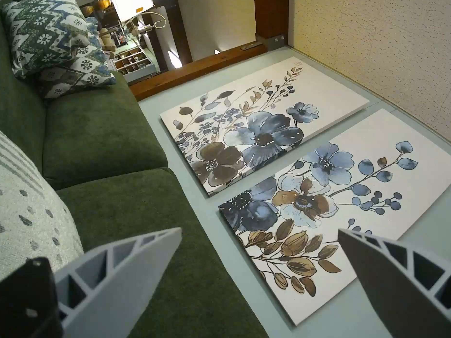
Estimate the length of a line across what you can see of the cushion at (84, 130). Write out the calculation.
True size ≈ 42.8 cm
Edges: (45, 139), (145, 117)
Apparent size = √((145 - 45)² + (139 - 117)²) = 102 px
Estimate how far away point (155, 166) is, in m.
0.923
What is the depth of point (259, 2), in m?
1.929
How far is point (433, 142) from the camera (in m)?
1.326
